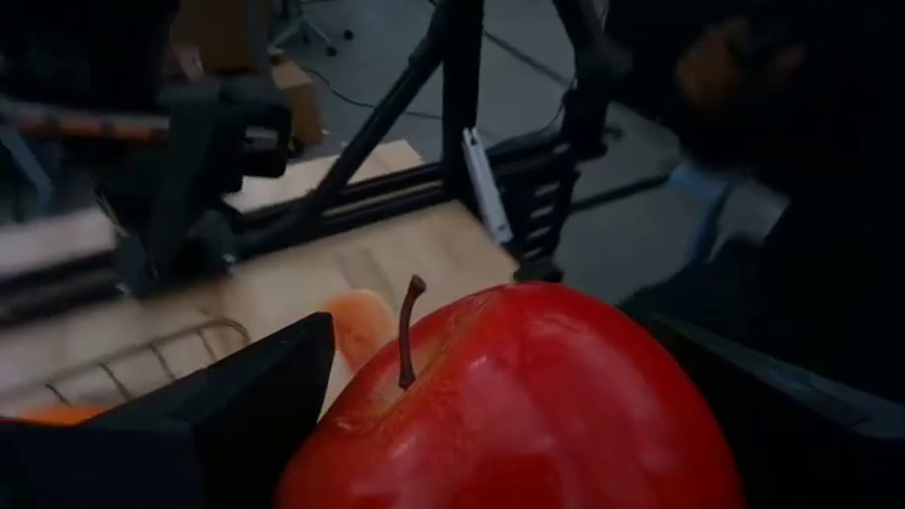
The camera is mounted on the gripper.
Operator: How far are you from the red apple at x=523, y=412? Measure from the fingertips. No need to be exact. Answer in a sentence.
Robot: The gap between the jaw tips and the red apple at x=523, y=412 is about 2 in.
